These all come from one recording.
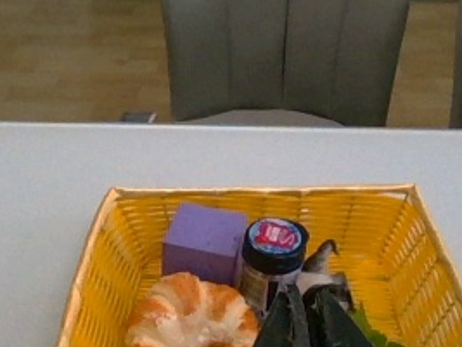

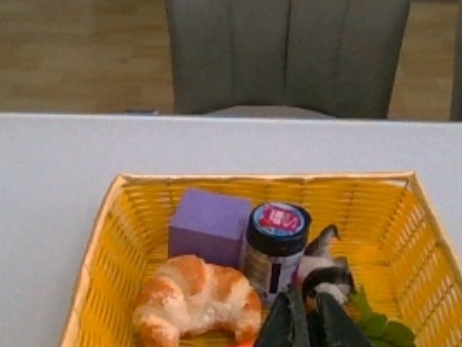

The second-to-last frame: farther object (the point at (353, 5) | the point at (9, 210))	the point at (353, 5)
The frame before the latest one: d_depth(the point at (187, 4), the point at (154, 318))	631 mm
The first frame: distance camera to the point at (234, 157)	796 mm
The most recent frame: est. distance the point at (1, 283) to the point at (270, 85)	763 mm
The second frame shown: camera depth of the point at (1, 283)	605 mm
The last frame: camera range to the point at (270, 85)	1269 mm
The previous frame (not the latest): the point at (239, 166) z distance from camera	776 mm
